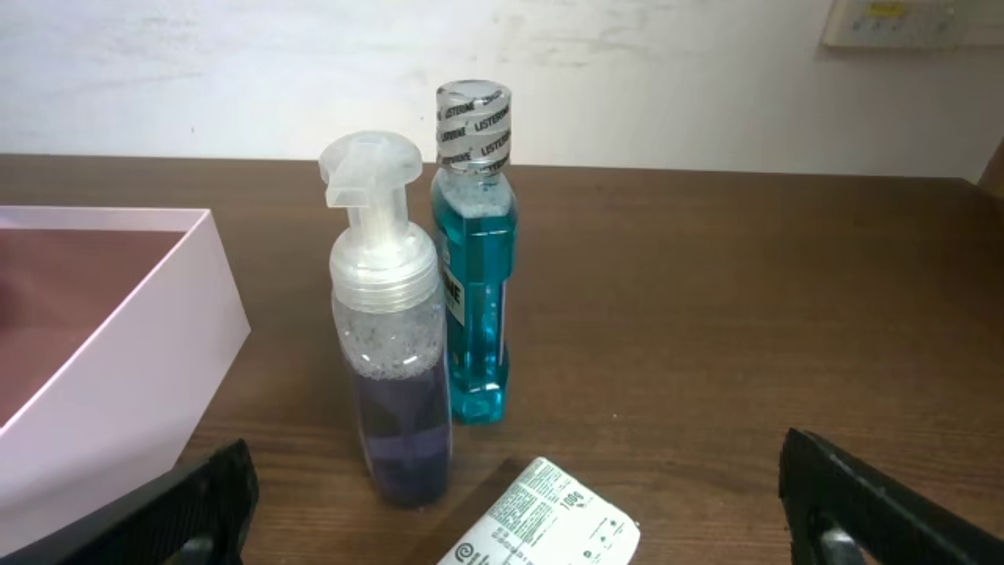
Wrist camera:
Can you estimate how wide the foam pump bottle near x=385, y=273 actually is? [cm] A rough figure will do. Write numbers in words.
Four centimetres.
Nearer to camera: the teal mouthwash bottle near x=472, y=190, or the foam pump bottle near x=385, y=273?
The foam pump bottle.
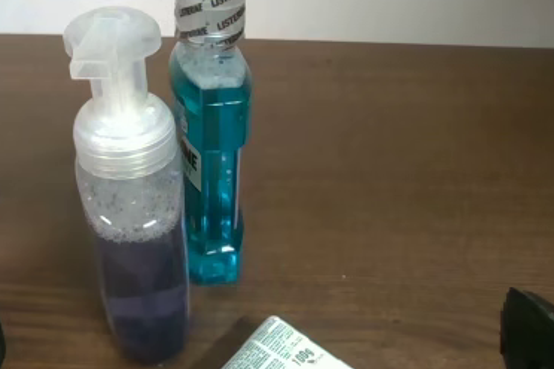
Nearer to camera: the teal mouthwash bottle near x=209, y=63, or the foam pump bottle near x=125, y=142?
The foam pump bottle.
